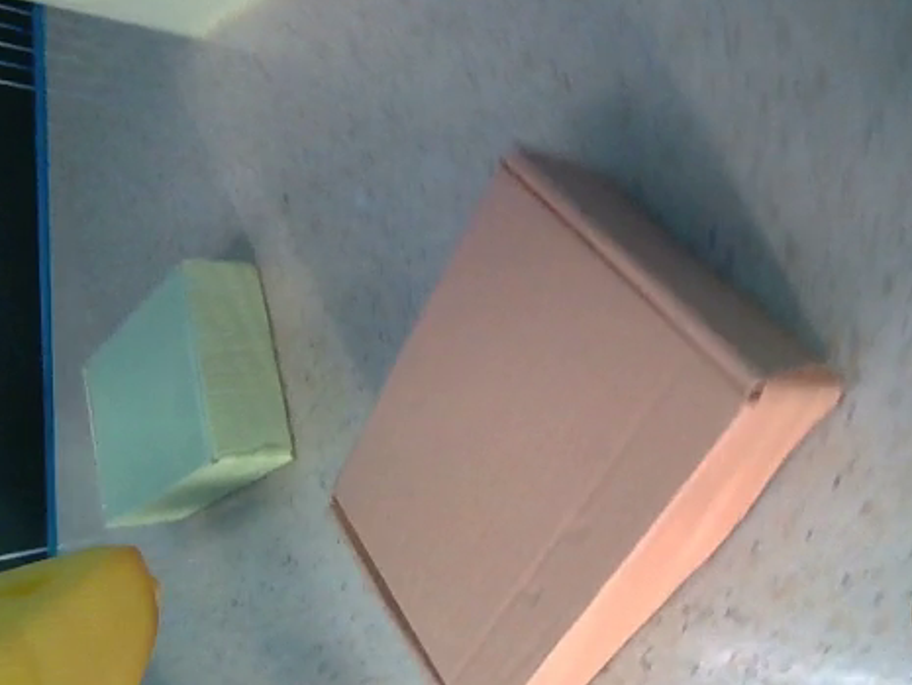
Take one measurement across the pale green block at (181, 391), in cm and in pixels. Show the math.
True size ≈ 12.0 cm
Edge pixels: (163, 284), (202, 504)
Apparent size = sqrt((202 - 163)^2 + (504 - 284)^2) = 223 px
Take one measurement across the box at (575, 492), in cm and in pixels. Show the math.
True size ≈ 11.1 cm
Edge pixels: (404, 348), (681, 581)
Apparent size = sqrt((681 - 404)^2 + (581 - 348)^2) = 362 px
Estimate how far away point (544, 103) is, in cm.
26.9
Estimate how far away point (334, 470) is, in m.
0.354
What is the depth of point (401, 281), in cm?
32.2
